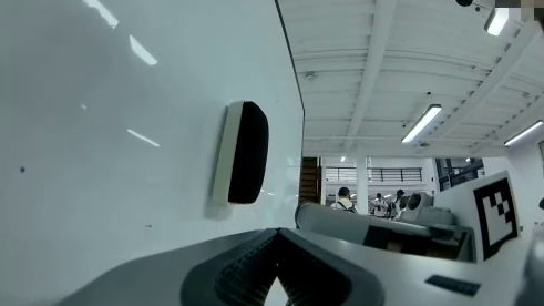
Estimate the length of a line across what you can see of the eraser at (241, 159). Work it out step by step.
Real size ~ 11.3 cm
Endpoints: (234, 204), (251, 101)
Apparent size = sqrt((251 - 234)**2 + (204 - 101)**2) = 104 px
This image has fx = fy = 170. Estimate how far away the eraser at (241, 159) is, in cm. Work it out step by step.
Distance from the camera = focal length * real size / apparent size = 170 * 11.3 / 104 = 18.5 cm
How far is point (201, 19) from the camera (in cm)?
13.0
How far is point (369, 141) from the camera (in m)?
3.12
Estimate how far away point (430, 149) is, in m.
2.77
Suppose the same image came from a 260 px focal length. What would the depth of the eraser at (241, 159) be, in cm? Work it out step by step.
Distance from the camera = focal length * real size / apparent size = 260 * 11.3 / 104 = 28.2 cm
